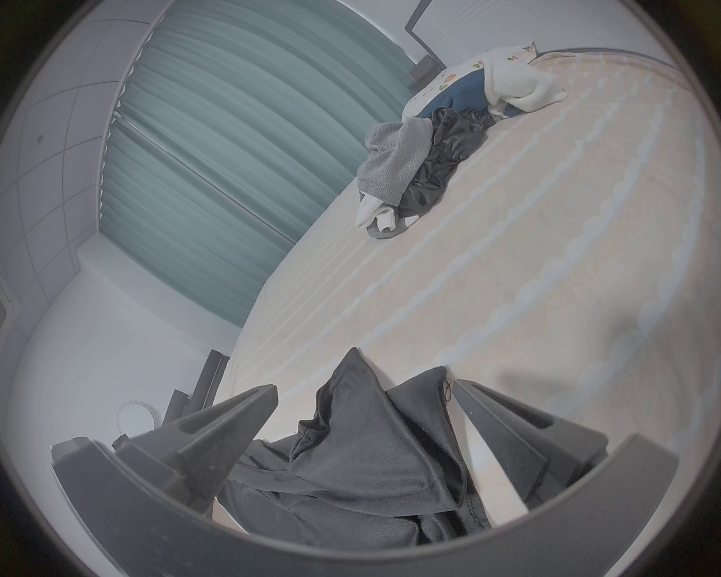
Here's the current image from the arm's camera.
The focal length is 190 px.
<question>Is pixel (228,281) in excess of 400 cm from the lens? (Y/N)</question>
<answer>N</answer>
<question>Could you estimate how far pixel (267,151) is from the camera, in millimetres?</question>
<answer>1189 mm</answer>
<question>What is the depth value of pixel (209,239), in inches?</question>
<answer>62.4 in</answer>
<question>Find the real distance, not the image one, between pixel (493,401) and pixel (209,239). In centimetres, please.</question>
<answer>222.3 cm</answer>
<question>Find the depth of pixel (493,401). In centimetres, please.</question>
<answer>6.1 cm</answer>
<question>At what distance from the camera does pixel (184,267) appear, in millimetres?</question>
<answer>1736 mm</answer>
